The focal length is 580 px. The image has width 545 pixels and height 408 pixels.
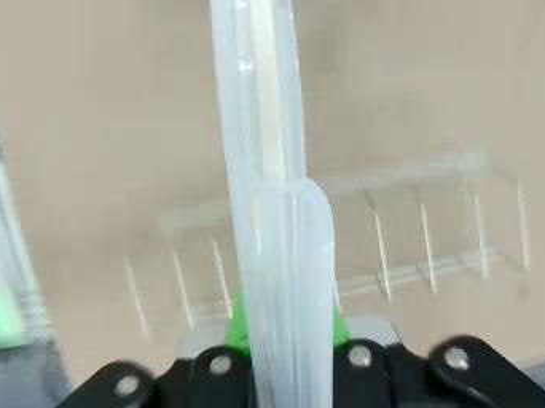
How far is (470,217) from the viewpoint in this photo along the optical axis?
0.499m

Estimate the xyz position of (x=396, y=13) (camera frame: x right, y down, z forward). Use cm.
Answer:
(10.5, -16.2, 47.0)

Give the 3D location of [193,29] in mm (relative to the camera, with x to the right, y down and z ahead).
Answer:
(-69, -149, 483)

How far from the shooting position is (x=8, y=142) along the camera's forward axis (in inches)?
20.27

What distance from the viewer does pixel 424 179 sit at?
0.495m

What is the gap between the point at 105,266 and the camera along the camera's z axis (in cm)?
53.1

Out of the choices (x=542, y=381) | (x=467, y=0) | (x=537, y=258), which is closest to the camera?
(x=467, y=0)

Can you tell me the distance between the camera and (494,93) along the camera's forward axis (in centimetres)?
47.8

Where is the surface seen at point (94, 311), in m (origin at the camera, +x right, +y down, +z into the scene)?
(-0.172, 0.105, 0.541)

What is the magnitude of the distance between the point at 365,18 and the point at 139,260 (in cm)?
29.6

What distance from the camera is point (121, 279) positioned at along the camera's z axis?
0.532m

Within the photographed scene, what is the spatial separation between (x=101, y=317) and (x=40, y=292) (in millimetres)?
67

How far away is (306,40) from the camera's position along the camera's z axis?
0.479 meters

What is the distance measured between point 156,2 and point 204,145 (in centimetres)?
13.3

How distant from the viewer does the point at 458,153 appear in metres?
0.490

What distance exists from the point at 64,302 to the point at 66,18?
269mm

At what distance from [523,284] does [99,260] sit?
1.303 ft

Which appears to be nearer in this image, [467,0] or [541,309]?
[467,0]

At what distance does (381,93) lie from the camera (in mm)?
484

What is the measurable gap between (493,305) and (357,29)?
281mm

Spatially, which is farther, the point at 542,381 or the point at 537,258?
the point at 542,381

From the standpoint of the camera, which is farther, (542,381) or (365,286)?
(542,381)

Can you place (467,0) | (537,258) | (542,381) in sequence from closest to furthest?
(467,0), (537,258), (542,381)
